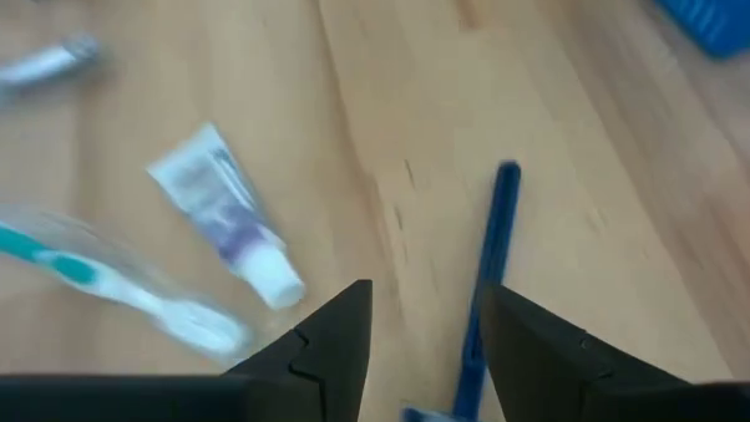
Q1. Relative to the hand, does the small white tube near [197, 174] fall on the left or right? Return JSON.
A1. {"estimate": "left"}

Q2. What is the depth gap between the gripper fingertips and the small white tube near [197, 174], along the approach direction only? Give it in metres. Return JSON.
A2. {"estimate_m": 0.083}

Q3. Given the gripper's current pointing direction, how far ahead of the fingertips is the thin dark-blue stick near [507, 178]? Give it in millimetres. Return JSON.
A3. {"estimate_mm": 73}

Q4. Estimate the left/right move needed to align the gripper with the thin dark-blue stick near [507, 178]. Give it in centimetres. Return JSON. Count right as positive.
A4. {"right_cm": 3.7}

